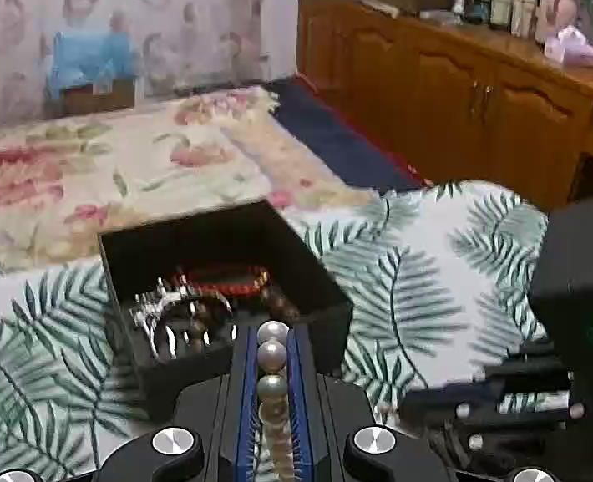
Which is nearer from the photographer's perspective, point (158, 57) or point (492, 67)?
point (492, 67)

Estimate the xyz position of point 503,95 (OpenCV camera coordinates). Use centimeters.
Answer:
(62.8, -43.0, 142.1)

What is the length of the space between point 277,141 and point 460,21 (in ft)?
2.976

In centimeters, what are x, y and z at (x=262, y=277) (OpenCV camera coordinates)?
(-2.5, 2.7, 37.6)

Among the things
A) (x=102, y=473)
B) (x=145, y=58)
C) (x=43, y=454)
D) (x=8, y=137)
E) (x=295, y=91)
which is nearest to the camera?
(x=102, y=473)

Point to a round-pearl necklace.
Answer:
(271, 358)

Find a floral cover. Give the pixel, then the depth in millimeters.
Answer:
[40, 180], 1063 millimeters

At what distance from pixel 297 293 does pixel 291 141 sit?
0.983 metres

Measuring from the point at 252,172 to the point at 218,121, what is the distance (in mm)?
314

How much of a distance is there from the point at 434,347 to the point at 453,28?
155.1 cm

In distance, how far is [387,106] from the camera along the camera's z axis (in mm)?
1911

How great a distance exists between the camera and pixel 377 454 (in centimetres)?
7.7

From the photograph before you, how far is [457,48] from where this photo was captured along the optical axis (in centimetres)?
153.2

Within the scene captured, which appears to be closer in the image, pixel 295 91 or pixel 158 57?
pixel 295 91

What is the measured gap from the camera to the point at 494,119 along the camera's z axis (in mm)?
1475

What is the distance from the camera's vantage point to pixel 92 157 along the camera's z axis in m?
1.164

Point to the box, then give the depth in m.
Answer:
(224, 296), 0.343 m

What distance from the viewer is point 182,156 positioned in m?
1.202

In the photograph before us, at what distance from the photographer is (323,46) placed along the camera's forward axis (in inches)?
85.00

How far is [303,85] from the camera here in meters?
1.581
